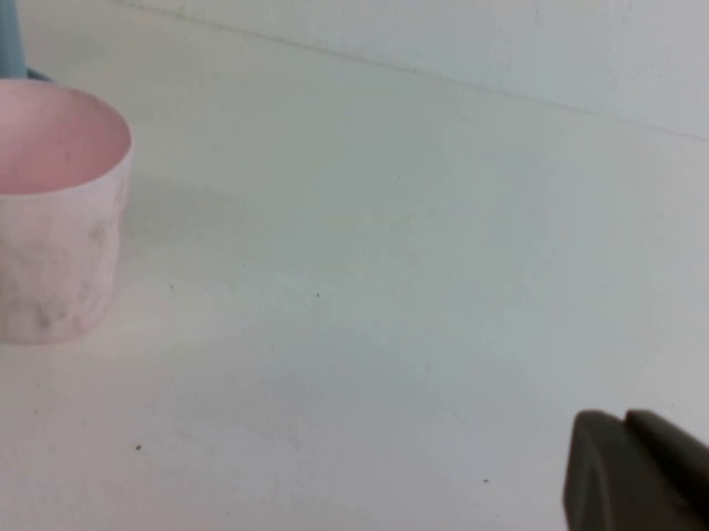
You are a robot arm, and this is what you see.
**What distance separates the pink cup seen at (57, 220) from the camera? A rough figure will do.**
233 millimeters

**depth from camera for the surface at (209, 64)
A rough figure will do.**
497 millimeters

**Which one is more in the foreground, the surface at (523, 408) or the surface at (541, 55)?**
The surface at (523, 408)

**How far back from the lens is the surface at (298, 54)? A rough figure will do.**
541 millimeters

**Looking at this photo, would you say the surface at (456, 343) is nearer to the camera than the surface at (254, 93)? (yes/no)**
Yes

